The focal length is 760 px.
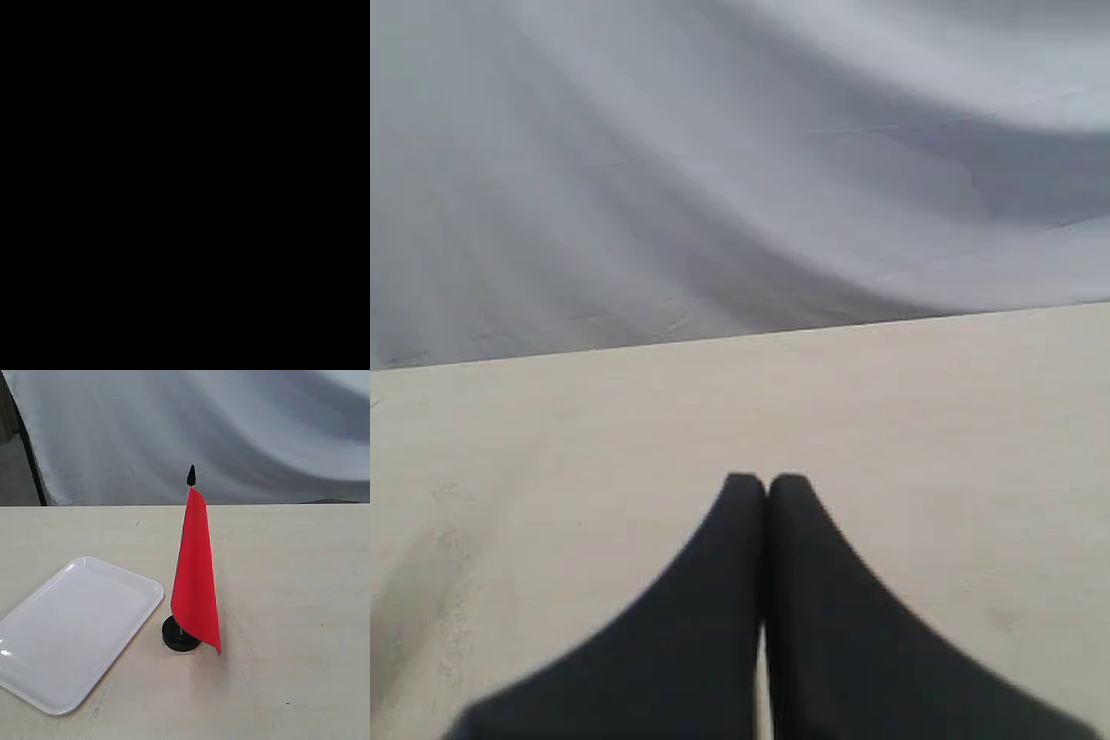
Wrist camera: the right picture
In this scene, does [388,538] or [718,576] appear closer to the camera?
[718,576]

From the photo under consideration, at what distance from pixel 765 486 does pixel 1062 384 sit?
266 mm

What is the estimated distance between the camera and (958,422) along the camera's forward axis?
1.843ft

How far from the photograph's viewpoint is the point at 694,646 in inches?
2.74

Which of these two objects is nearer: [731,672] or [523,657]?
[731,672]

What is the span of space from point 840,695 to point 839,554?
0.031 metres

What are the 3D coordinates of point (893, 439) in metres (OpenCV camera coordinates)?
(0.111, 0.050, 0.549)

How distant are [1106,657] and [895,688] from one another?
357 mm

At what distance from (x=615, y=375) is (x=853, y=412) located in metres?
0.230

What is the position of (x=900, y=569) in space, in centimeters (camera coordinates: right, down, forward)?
(9.0, 11.1, 43.0)

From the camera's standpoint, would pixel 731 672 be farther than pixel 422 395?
No

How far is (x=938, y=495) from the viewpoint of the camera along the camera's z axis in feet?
1.598

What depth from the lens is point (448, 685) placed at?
1.305 ft

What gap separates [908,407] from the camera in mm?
588

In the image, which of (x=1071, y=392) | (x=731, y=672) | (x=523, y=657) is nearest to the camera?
(x=731, y=672)

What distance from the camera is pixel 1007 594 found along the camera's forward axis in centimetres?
40.6

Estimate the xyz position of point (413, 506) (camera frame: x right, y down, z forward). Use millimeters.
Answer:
(-230, 96, 547)

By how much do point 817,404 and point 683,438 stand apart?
11.0 cm

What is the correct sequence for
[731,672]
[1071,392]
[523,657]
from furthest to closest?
[1071,392] → [523,657] → [731,672]

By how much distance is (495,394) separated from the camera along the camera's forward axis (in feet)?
2.278

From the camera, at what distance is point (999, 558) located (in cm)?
43.0

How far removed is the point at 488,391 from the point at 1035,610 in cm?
49.9

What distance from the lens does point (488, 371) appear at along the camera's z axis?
74.1 cm
